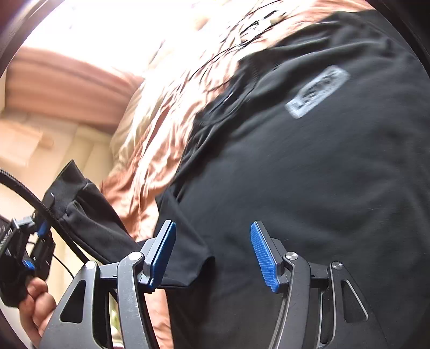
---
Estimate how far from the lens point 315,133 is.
14 centimeters

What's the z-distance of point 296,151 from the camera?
15 centimeters

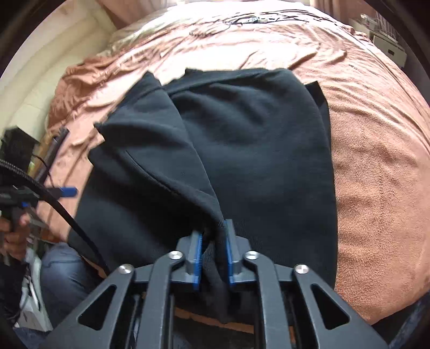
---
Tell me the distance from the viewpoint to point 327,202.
13 centimeters

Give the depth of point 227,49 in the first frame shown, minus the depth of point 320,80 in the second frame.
12 centimeters

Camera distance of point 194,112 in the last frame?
20 centimeters

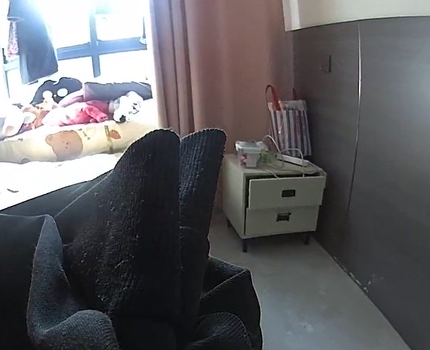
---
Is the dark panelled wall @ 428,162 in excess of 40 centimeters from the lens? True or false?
True

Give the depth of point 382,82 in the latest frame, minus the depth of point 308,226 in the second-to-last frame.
79 centimeters

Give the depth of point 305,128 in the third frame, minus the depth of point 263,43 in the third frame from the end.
121 centimeters

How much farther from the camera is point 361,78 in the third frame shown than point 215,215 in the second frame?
91 centimeters

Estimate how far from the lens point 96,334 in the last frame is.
6 centimeters

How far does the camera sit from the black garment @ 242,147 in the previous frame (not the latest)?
17 centimeters

